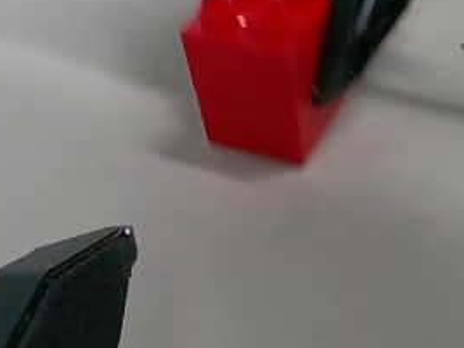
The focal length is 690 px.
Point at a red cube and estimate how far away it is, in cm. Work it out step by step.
Pixel: (251, 40)
Edges: (190, 71), (318, 58)
Apparent span = sqrt((318 - 190)^2 + (71 - 58)^2) = 129 px
True span ≈ 3.4 cm
Distance from the camera = focal length * true span / apparent span = 690 * 3.4 / 129 = 18.2 cm
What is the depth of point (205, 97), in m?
0.186
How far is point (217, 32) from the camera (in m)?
0.174
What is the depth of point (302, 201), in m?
0.182
